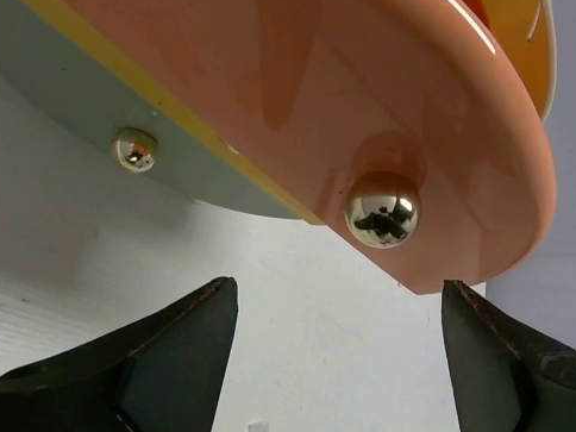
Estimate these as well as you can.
Question: How far is the smooth orange half-round tray at [446, 89] from the end effector fingertips (cm)?
Answer: Roughly 7 cm.

Question: So how far away from us is the small shiny round knob at [381, 212] in this picture (cm)?
Answer: Estimated at 13 cm.

Question: Is the small shiny round knob at [381, 212] on the left or right of the gripper as seen in the photo?
Answer: I'm going with right.

